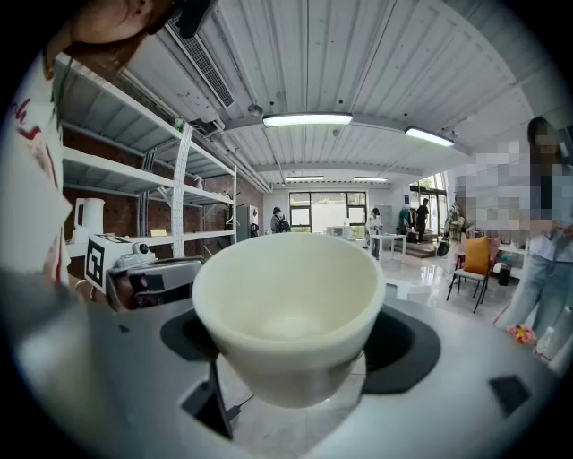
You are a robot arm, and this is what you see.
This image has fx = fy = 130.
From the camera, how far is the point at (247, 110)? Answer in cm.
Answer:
approx. 170.4 cm
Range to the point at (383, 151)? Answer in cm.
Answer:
approx. 281.6 cm
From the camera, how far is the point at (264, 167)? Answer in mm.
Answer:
approx. 3831 mm
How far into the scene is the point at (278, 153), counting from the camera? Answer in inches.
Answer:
approx. 126.5 in
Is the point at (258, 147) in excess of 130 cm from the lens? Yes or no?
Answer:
yes
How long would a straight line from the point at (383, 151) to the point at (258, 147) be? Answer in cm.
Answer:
approx. 316.0 cm
